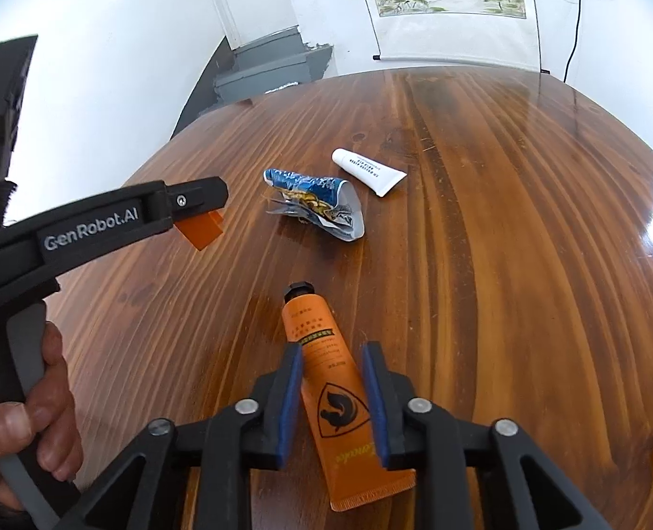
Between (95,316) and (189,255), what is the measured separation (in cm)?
13.0

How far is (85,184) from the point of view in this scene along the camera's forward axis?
3.850 ft

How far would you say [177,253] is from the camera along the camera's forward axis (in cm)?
25.2

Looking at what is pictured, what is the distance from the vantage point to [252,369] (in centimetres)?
15.2

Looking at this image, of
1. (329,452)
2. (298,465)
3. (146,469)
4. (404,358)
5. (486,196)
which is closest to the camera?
(146,469)

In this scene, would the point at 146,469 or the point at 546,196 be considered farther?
the point at 546,196

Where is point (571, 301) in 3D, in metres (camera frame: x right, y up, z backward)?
(0.139, -0.019, -0.123)

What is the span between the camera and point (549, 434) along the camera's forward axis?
8.6cm

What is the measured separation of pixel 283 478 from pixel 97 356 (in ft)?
0.659

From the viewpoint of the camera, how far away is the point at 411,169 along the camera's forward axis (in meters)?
0.243

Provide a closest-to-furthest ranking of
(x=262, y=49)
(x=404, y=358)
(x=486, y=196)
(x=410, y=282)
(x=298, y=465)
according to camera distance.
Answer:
(x=298, y=465) → (x=404, y=358) → (x=410, y=282) → (x=486, y=196) → (x=262, y=49)

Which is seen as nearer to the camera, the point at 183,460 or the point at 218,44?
the point at 183,460

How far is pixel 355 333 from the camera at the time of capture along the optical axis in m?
0.152

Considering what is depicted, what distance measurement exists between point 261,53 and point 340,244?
2.000 metres

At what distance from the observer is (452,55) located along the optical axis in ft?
2.947

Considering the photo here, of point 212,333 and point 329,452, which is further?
point 212,333

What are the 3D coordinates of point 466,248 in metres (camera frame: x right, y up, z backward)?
(0.087, 0.011, -0.169)

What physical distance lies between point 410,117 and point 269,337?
0.317 m

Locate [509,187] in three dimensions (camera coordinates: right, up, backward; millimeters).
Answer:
(147, 65, -198)

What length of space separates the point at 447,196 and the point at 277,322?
153 mm

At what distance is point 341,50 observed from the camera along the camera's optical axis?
3.986 ft

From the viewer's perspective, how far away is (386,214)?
0.687ft

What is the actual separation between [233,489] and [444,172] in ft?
0.833
